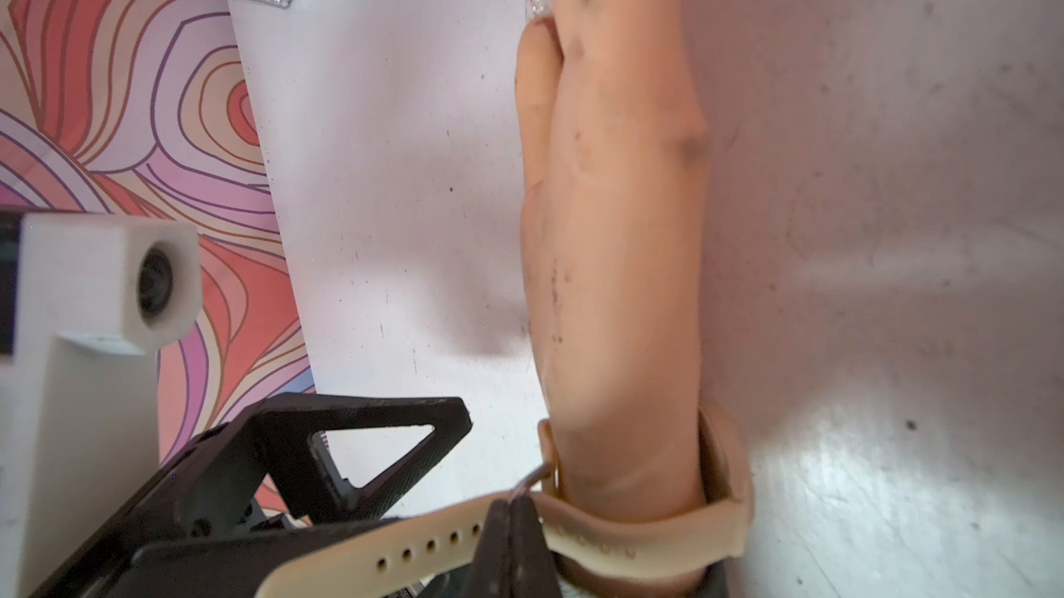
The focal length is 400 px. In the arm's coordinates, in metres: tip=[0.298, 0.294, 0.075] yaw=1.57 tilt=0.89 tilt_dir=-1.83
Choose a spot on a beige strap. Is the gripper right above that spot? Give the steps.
Beige strap: pixel (375, 563)
Spot straight below the gripper: (670, 422)
Offset right in the image ≈ -0.015 m
Offset up in the image ≈ -0.004 m
Image right, in the arm's axes = (cos(yaw), sin(yaw)) = (cos(1.57), sin(1.57)) = (0.001, 1.000)
Image up, in the arm's axes = (-sin(yaw), cos(yaw)) = (-1.000, 0.001)
Move = offset right × image right + offset up × image up = -0.015 × (0.001, 1.000) + (-0.004) × (-1.000, 0.001) = (0.004, -0.015) m
Goal = tip + move = (0.298, 0.294) + (0.004, -0.015) = (0.302, 0.279) m
Length of the move = √(0.004² + (-0.015)²) = 0.016 m
Lined up (within 0.02 m)? 0.016 < 0.02, so yes
